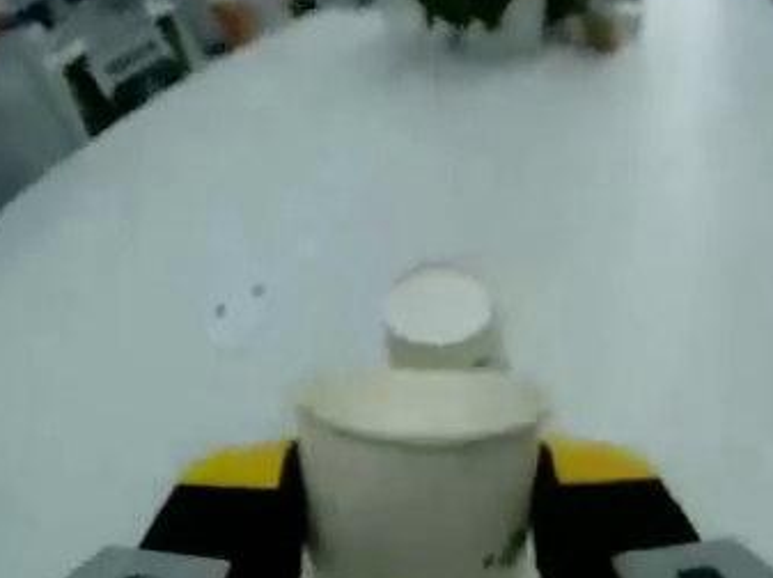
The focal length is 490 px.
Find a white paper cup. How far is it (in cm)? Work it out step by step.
Pixel: (436, 306)
Endpoints: (384, 316), (494, 316)
Size in pixels = 494 - 384 = 110 px
Physical size ~ 4.9 cm
Depth = focal length * physical size / size in pixels = 490 * 4.9 / 110 = 21.8 cm
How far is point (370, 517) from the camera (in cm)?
7.5
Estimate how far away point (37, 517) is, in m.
0.219
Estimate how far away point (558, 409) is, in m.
0.255
